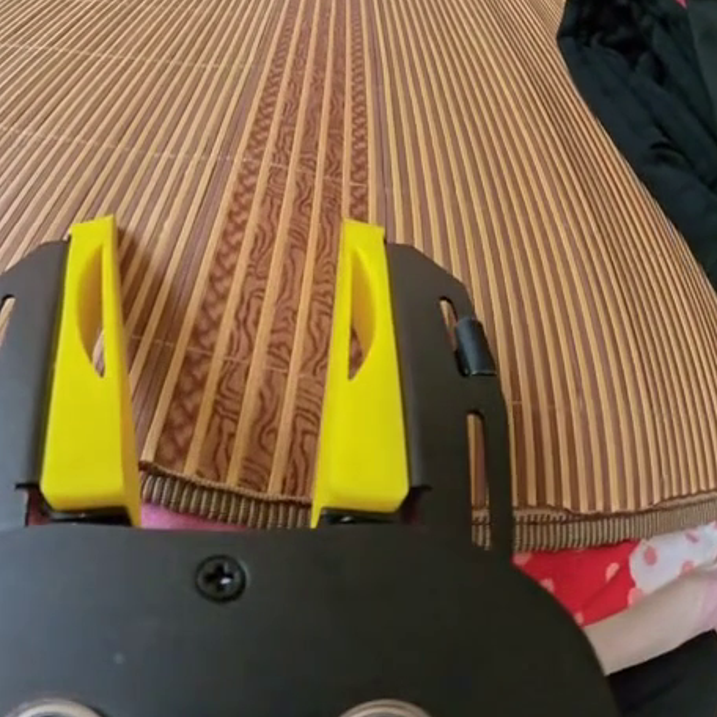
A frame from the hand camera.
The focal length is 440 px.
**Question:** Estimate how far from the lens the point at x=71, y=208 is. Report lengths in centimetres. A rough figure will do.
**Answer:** 17 cm.

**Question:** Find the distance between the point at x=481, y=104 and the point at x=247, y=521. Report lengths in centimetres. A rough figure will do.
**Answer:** 30 cm.

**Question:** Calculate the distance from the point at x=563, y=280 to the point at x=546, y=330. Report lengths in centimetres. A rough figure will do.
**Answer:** 4 cm.

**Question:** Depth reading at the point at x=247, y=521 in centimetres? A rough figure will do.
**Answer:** 14 cm.

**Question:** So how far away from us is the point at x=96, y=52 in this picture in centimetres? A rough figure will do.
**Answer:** 21 cm.

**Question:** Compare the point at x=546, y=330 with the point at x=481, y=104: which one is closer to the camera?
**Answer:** The point at x=546, y=330.

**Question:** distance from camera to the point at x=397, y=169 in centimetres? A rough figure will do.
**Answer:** 24 cm.

